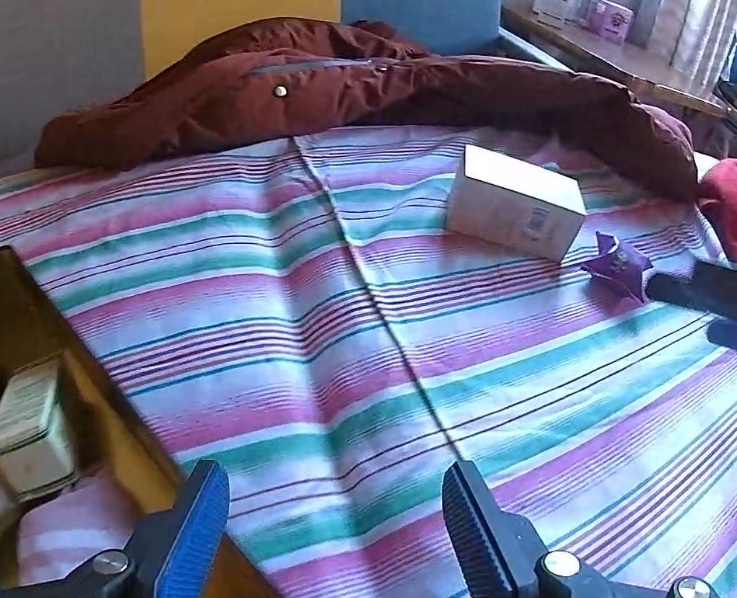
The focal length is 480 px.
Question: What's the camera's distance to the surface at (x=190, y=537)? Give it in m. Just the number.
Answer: 0.084

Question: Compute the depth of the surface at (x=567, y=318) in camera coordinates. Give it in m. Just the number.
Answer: 0.311

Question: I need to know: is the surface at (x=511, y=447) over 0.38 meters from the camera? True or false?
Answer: False

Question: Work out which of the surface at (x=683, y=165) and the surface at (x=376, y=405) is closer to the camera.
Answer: surface at (x=376, y=405)

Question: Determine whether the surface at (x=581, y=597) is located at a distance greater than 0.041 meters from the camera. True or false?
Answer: True

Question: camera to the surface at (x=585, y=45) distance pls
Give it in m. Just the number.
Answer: 0.992

